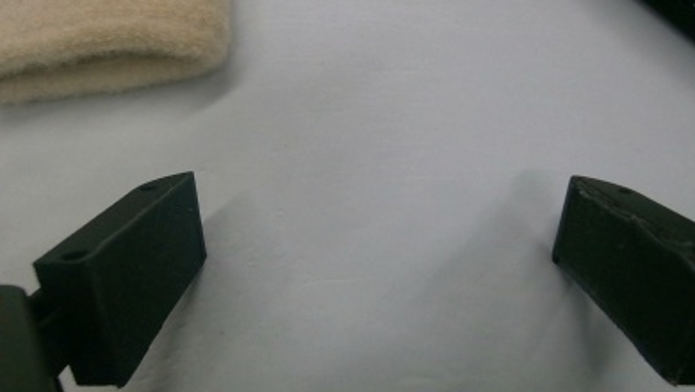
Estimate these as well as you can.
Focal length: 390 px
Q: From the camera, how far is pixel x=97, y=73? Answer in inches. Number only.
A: 4.4
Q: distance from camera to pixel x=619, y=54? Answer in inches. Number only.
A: 5.1
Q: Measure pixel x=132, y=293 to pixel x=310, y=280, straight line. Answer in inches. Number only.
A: 1.6
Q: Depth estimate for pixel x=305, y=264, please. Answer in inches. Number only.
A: 3.9
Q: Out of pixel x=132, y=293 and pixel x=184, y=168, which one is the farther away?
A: pixel x=184, y=168
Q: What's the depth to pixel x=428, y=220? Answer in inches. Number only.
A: 4.1
